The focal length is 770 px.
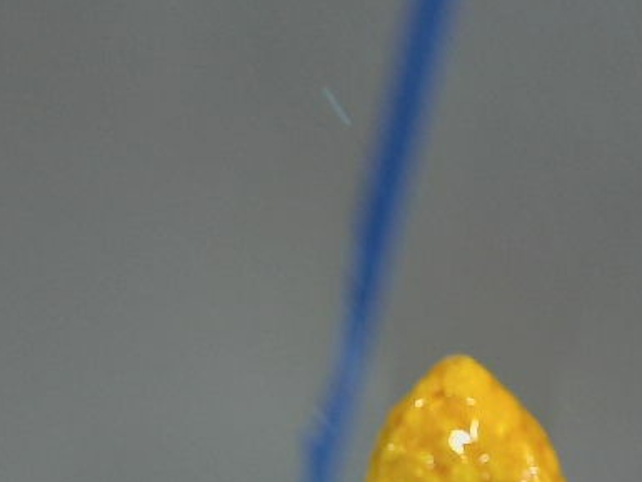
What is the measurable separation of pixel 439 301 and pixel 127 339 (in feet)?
0.263

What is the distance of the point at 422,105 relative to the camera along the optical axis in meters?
0.179

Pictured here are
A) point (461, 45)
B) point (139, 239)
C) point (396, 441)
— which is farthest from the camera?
point (139, 239)

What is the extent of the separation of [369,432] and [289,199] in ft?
0.205

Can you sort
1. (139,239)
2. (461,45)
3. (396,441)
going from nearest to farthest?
(396,441), (461,45), (139,239)

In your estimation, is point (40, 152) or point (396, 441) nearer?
point (396, 441)

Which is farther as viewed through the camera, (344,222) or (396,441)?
(344,222)

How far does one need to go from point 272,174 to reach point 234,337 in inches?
1.67

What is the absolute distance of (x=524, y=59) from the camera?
17.4 cm

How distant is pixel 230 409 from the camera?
19.9cm

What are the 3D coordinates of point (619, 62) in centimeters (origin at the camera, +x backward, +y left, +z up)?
(-17.1, -6.8, 4.1)

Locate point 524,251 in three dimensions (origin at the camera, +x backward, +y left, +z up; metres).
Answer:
(-0.181, -0.049, -0.002)

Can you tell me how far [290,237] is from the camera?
0.189 metres

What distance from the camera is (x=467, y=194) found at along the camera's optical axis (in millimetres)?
181

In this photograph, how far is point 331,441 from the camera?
0.641 ft

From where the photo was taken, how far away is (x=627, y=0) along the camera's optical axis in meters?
0.169

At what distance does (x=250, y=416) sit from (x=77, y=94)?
8.9 cm

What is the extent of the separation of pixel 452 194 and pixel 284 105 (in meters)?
0.045

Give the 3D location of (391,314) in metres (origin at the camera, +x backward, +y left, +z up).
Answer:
(-0.188, -0.017, -0.018)

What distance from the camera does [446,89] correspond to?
17.8cm

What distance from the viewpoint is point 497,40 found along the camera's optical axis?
0.174 metres

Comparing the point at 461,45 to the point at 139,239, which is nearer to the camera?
the point at 461,45

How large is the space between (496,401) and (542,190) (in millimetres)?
58
